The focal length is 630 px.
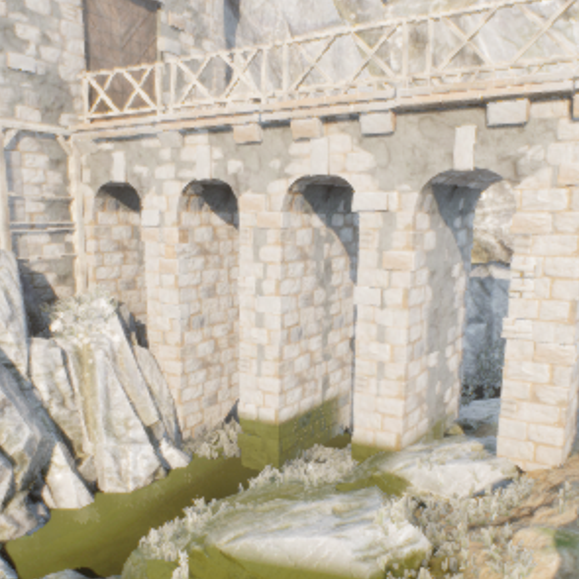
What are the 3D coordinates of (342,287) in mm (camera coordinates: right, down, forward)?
(1357, 47, 16616)

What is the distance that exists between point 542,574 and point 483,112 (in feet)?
24.9

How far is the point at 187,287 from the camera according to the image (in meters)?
15.9

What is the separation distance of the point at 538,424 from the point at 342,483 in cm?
374

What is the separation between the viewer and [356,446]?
1335cm

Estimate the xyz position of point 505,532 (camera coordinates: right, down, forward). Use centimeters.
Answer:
(310, 355, 887)

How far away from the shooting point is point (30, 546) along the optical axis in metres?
11.4

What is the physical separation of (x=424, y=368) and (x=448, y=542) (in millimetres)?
5113

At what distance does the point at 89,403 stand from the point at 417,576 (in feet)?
29.7

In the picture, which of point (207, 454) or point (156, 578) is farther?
point (207, 454)

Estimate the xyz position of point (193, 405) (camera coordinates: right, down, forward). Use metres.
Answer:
(-2.58, 3.15, 16.35)

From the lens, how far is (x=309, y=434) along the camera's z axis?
51.3ft

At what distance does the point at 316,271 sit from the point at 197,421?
17.0ft

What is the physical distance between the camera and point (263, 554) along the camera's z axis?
8612 mm

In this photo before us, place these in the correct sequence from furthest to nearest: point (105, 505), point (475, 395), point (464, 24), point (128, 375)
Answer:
point (464, 24), point (475, 395), point (128, 375), point (105, 505)

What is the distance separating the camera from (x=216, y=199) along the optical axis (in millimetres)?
16574

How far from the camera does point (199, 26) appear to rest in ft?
69.2

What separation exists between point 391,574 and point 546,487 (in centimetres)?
368

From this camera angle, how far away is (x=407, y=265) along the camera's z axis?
12.4m

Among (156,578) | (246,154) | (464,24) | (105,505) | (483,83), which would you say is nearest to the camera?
(156,578)

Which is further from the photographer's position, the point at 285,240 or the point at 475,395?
the point at 475,395

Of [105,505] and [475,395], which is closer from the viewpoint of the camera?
[105,505]

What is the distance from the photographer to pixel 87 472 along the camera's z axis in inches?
543
